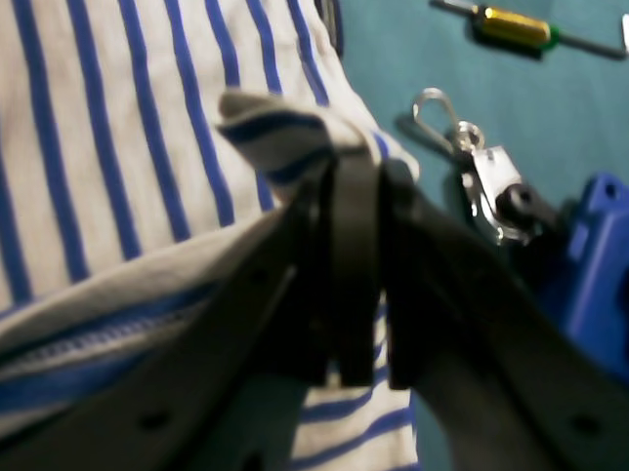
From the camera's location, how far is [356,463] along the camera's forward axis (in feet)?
0.674

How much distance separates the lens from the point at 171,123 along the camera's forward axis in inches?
8.25

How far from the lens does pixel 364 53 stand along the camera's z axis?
0.816 feet

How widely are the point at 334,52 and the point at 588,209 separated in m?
0.141

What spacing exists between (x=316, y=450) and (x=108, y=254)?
0.338 ft

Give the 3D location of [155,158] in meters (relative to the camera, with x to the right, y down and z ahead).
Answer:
(-0.058, -0.029, 0.205)

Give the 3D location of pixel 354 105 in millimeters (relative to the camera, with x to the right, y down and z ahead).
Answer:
(18, -58, 237)

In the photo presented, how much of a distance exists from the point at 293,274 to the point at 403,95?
186mm

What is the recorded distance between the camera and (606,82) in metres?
0.300

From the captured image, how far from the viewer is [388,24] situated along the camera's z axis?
0.257 metres

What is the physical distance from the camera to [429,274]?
85 mm

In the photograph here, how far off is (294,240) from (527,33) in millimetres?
242

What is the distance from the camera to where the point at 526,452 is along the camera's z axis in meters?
0.058

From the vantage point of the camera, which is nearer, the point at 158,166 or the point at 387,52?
the point at 158,166

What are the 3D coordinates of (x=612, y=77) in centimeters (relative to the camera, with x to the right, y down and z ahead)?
(18.0, -9.5, 30.3)

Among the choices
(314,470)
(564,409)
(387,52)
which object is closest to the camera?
(564,409)

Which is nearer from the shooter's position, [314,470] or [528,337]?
[528,337]

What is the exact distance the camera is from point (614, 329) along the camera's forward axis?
21.8cm

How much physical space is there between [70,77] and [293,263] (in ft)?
0.509

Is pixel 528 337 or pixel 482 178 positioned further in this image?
pixel 482 178

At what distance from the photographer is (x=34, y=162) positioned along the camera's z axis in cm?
19.2

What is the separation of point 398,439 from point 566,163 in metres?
0.170

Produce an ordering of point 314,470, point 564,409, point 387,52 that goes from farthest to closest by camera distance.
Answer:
point 387,52 > point 314,470 > point 564,409
